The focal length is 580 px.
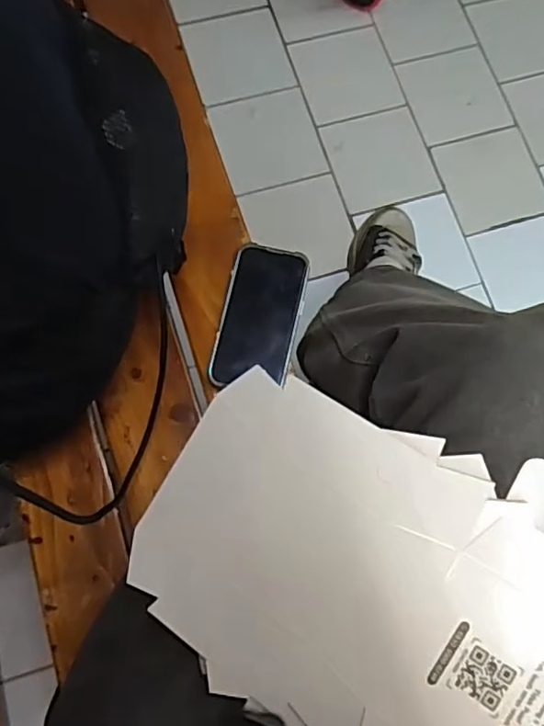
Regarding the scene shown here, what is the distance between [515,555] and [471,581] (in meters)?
0.030

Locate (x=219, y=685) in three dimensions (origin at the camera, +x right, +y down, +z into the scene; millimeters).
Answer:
(-33, 203, 366)

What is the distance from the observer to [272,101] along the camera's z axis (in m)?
1.105

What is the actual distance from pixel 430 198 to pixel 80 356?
0.857 meters

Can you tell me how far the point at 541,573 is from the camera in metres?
0.338

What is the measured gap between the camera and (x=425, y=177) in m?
1.111

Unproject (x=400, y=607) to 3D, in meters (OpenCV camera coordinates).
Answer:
(0.077, 0.148, 0.350)

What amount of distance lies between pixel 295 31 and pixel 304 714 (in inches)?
47.24

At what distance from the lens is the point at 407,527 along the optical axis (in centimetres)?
35.3

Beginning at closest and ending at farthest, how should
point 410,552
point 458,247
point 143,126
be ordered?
point 410,552 → point 143,126 → point 458,247

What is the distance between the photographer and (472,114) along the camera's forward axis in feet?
3.652

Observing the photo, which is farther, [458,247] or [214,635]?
[458,247]

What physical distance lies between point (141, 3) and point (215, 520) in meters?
0.576

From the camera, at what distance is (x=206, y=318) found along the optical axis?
0.586m

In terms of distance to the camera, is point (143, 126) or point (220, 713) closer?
point (220, 713)

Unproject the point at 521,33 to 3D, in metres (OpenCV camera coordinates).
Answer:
(0.518, -0.685, 1.208)

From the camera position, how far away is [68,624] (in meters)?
0.526

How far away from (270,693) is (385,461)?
159 mm

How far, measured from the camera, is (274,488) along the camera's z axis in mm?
381

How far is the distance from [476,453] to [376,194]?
856mm

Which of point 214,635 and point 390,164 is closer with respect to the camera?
point 214,635

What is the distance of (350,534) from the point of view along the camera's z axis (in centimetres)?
36.3

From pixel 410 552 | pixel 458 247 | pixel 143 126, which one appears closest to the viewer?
pixel 410 552
